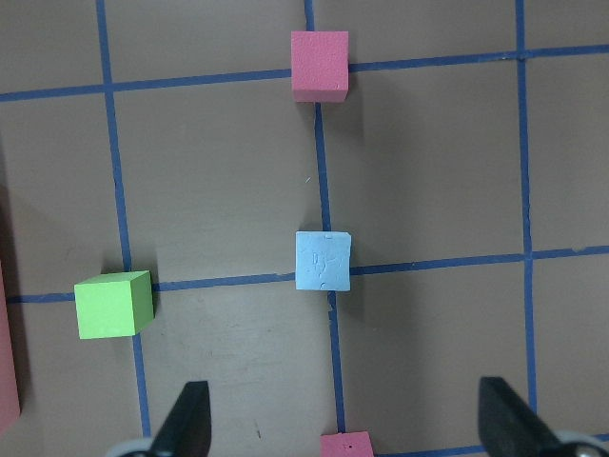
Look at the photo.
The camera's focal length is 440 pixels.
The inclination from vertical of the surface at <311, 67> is 78°.
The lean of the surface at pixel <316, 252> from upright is 78°.
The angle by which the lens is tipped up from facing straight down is 8°.
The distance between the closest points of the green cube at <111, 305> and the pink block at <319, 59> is 25.7 cm.
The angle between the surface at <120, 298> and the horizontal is 8°.
